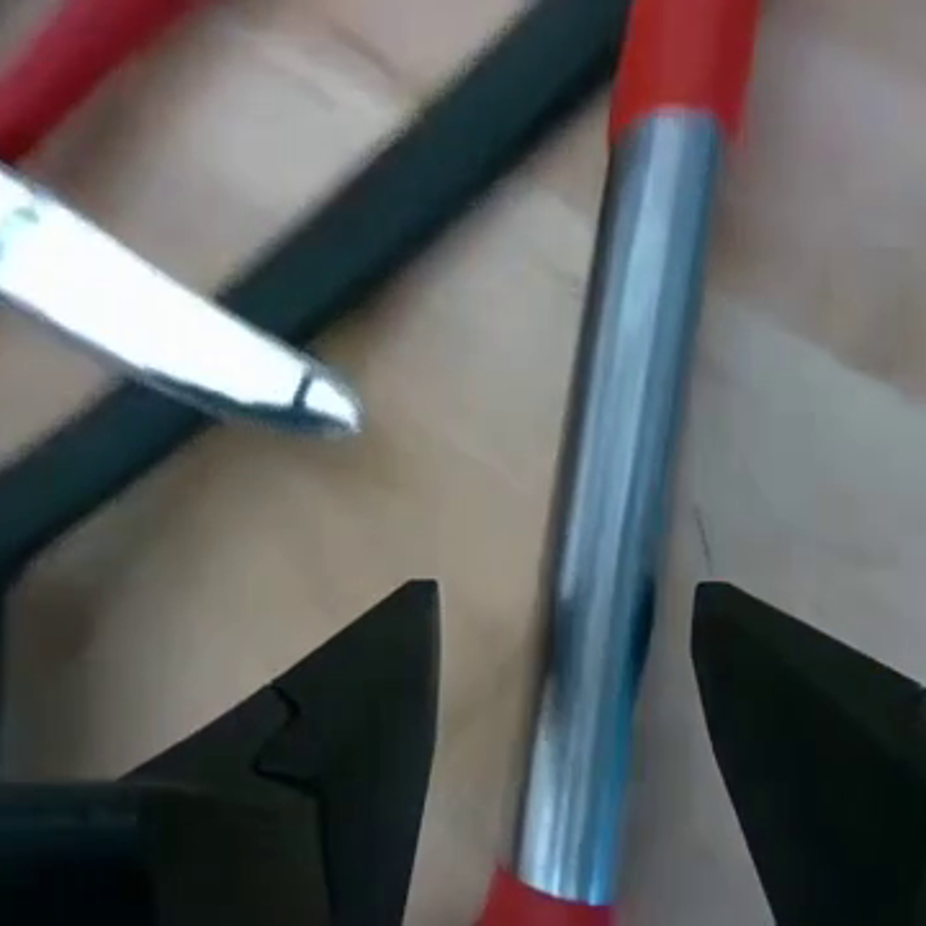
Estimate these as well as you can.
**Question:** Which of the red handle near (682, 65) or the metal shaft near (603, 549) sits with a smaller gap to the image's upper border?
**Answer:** the red handle

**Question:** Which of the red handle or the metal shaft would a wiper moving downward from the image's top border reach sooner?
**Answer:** the red handle

